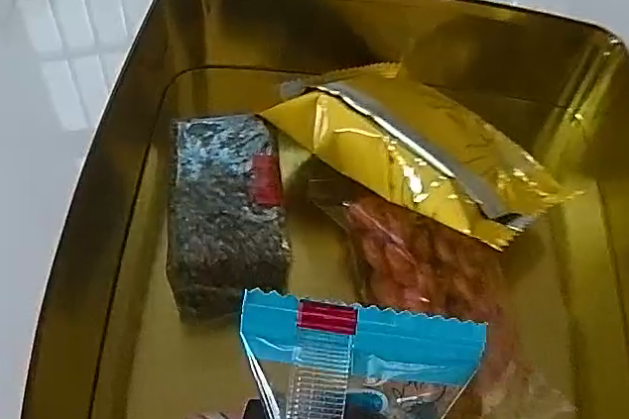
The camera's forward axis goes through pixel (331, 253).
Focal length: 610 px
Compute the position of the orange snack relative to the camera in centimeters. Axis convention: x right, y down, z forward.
(2.7, 0.1, 18.3)

